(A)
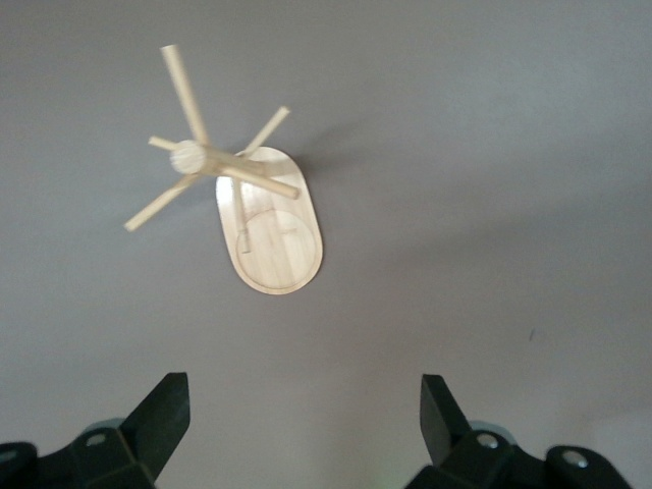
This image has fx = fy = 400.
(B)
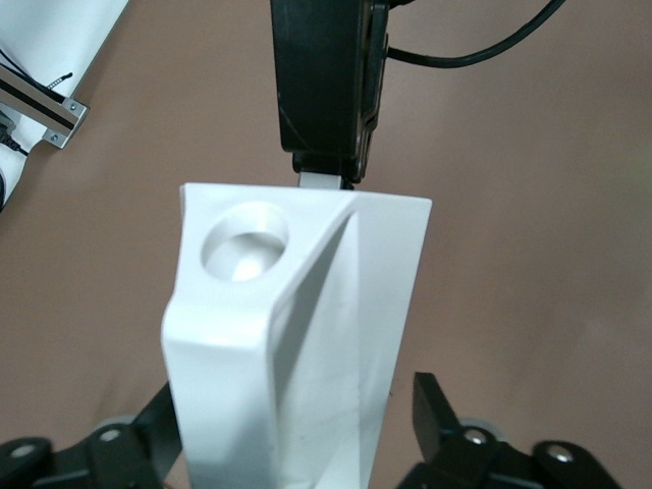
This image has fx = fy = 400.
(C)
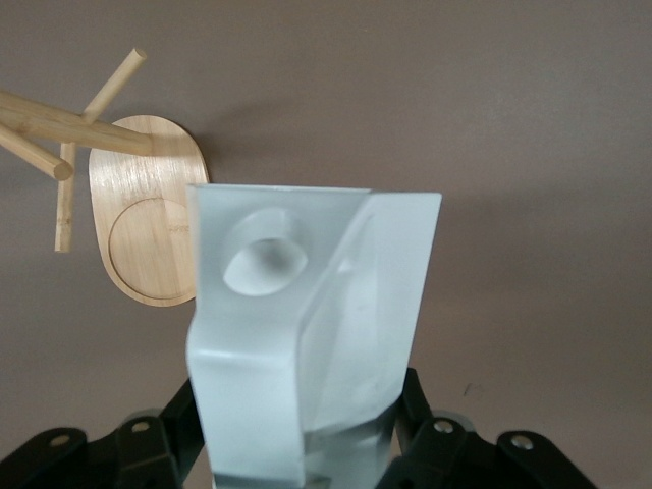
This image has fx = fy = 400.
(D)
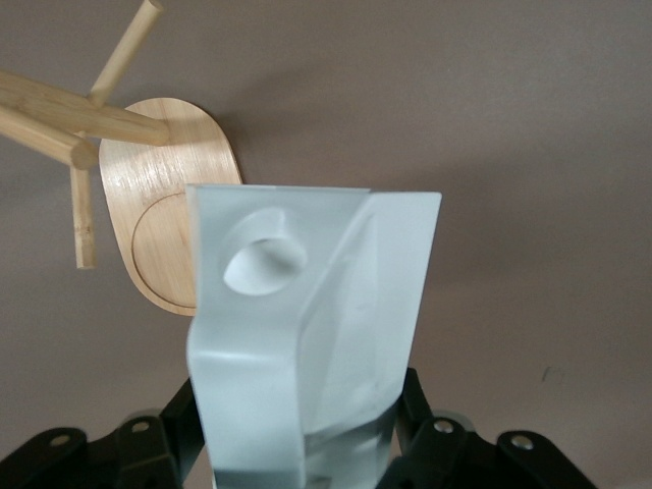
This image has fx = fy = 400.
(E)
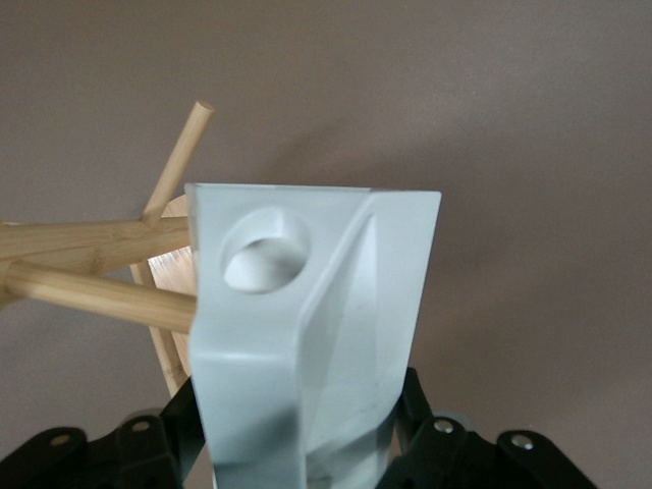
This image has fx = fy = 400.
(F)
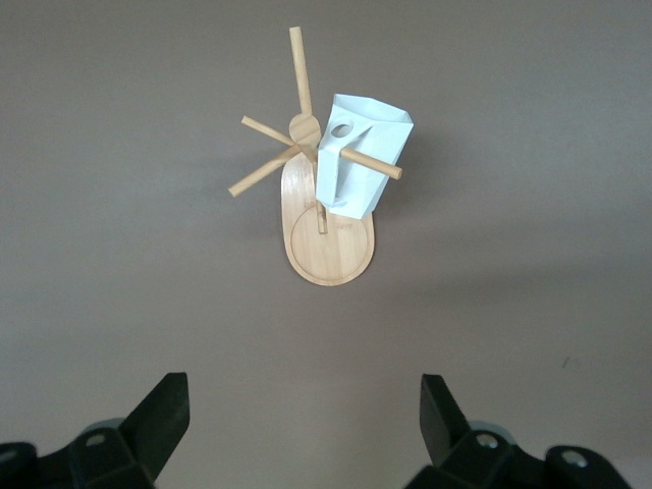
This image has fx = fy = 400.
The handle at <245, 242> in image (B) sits 13 cm from the camera.
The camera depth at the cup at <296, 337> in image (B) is 13 cm.
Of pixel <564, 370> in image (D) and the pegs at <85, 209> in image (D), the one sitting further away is pixel <564, 370> in image (D).
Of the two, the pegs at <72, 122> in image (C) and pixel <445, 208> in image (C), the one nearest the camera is the pegs at <72, 122> in image (C).
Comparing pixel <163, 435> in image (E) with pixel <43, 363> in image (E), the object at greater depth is pixel <43, 363> in image (E).
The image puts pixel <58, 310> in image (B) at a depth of 62 cm.
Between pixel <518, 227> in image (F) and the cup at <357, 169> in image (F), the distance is 36 cm.
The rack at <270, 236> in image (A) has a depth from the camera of 59 cm.
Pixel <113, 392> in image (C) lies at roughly 50 cm from the camera.
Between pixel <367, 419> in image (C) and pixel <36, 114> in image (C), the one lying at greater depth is pixel <36, 114> in image (C).
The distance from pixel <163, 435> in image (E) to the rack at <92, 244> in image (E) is 9 cm.
